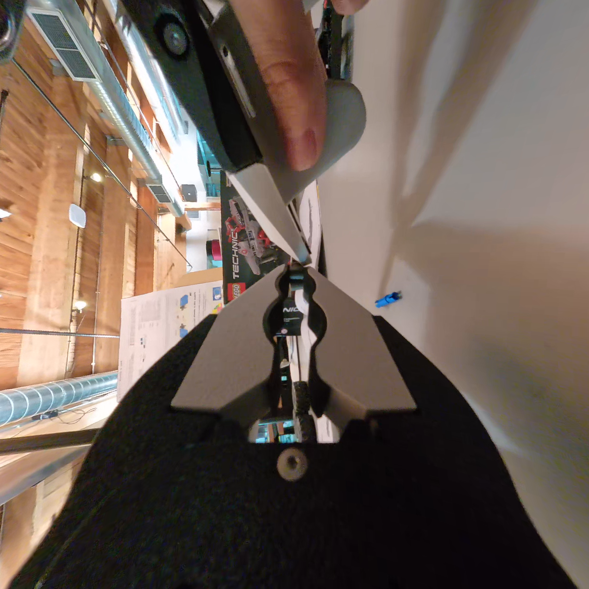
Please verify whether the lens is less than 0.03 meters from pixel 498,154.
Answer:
no
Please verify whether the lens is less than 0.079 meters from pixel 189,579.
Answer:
yes
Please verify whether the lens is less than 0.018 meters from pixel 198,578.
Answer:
no
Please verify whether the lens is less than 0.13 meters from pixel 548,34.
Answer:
yes
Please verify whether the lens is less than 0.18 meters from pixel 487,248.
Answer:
yes
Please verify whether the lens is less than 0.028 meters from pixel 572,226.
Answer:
no
